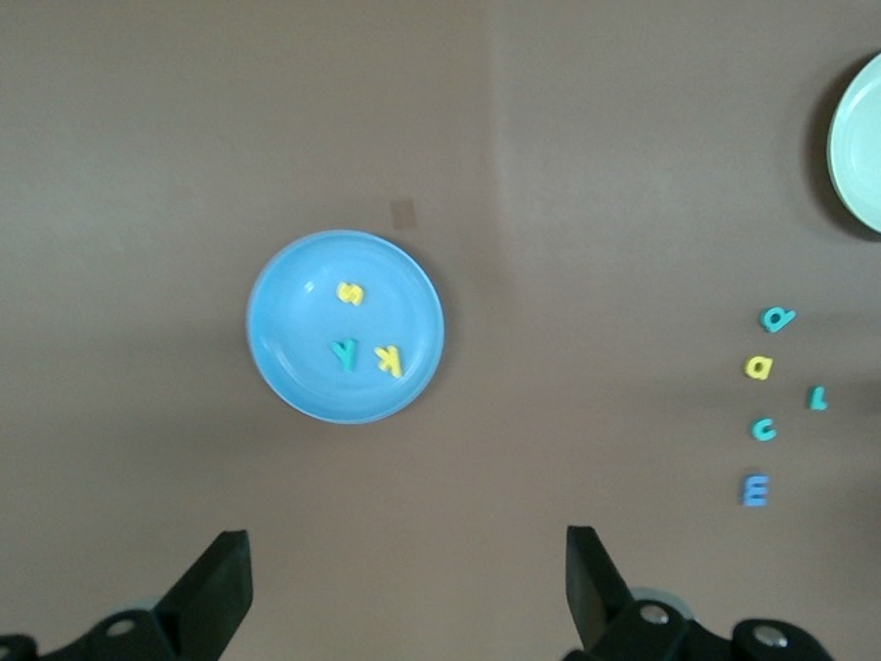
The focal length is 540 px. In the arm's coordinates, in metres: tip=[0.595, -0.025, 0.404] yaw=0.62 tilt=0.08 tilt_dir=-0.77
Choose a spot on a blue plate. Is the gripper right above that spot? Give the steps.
Blue plate: at (344, 303)
Going straight down, the gripper lands at: (429, 331)
Gap right in the image ≈ -0.088 m
Gap up in the image ≈ 0.031 m
Image right, in the arm's axes = (cos(yaw), sin(yaw)) = (cos(0.62), sin(0.62)) = (0.814, 0.581)
Image up, in the arm's axes = (-sin(yaw), cos(yaw)) = (-0.581, 0.814)
Move = gap right · image right + gap up · image up = -0.088 · (0.814, 0.581) + 0.031 · (-0.581, 0.814) = (-0.090, -0.026) m
New position = tip + move = (0.595, -0.025) + (-0.090, -0.026) = (0.505, -0.051) m
Distance to move = √((-0.090)² + (-0.026)²) = 0.094 m
Lined up (within 0.02 m)? 0.094 ≥ 0.02, so no
